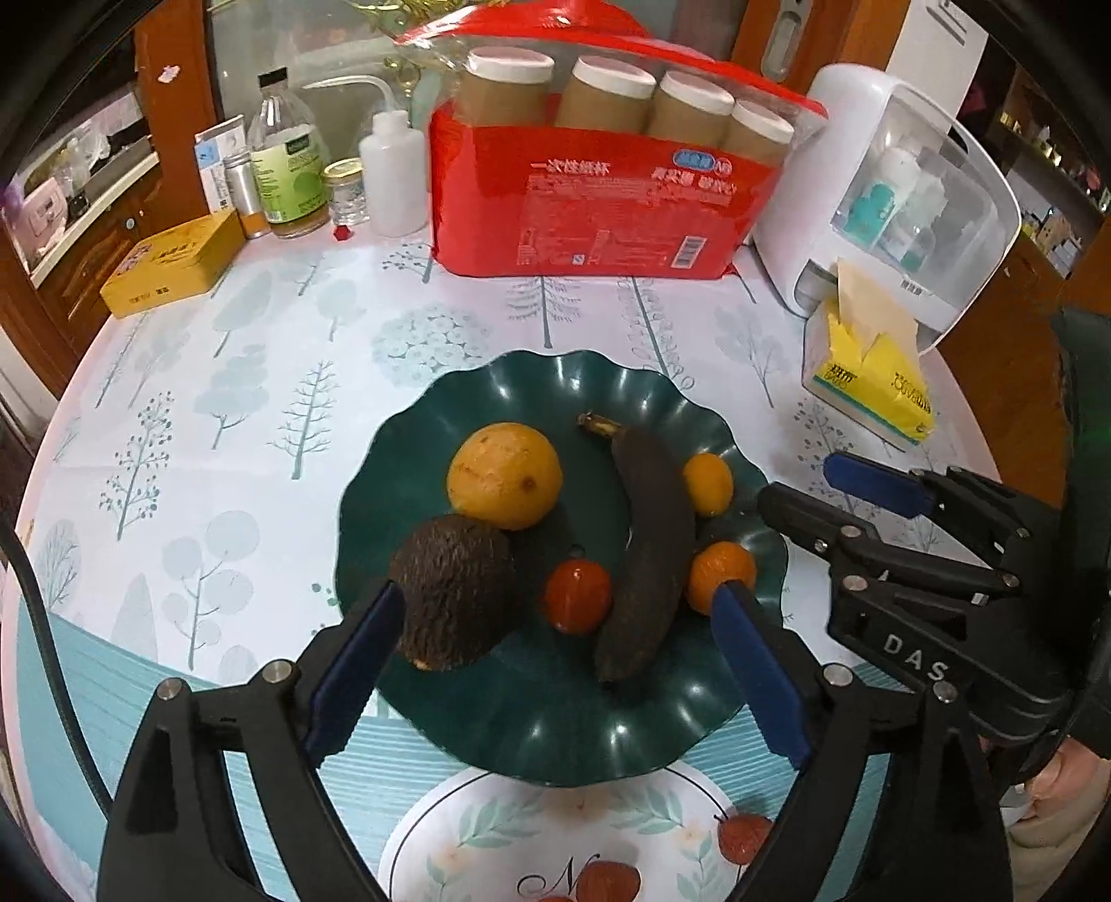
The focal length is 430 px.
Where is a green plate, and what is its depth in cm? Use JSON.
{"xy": [555, 735], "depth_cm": 17.3}
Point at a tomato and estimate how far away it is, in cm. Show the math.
Pixel: (575, 596)
Edge pixels: (555, 628), (599, 563)
Size in pixels = √((599 - 555)² + (628 - 563)²) = 78 px
Real size ≈ 3.6 cm
Distance from the camera = focal length × real size / size in pixels = 430 × 3.6 / 78 = 19.8 cm
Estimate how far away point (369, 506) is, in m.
0.206
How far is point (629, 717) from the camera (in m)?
0.183
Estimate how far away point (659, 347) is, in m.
0.317
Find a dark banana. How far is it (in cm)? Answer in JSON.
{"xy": [649, 547], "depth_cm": 20.0}
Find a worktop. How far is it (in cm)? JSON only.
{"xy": [277, 388], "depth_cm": 25.7}
